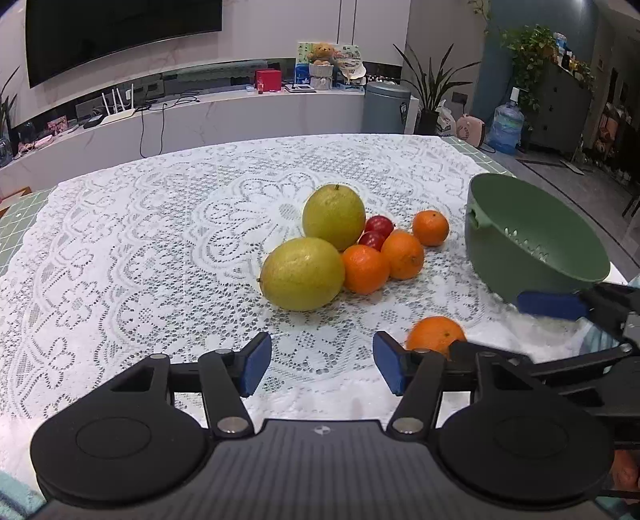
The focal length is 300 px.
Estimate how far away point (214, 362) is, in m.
0.094
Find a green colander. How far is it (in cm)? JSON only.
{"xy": [532, 224], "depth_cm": 33.6}
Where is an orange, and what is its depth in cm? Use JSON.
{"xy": [367, 268], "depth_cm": 25.0}
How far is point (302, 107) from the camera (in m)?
1.451
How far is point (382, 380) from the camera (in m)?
0.211
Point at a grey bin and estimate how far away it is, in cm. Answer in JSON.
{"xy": [385, 111], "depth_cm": 139.4}
